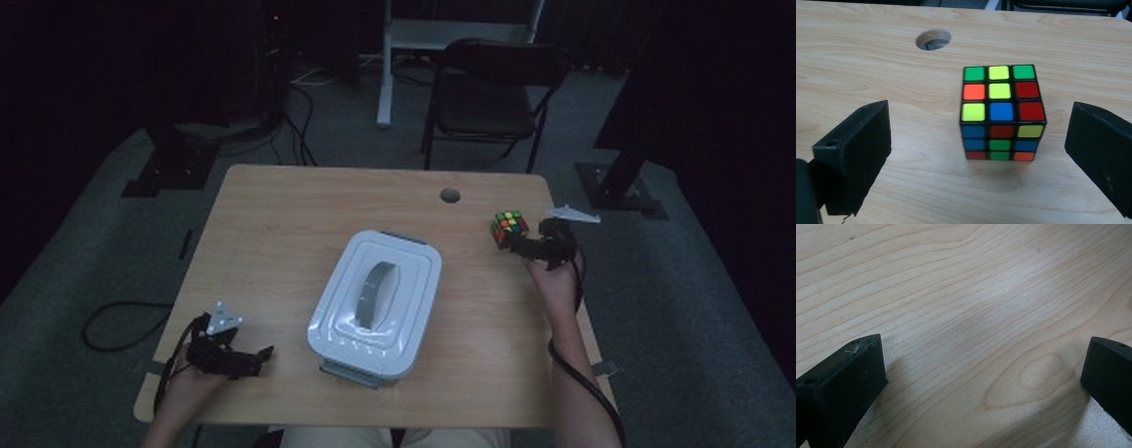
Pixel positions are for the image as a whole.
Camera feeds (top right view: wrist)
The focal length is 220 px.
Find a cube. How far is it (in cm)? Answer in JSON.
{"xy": [1002, 113], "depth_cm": 14.3}
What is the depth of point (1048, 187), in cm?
16.5
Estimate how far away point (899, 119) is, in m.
0.222
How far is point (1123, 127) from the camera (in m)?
0.073
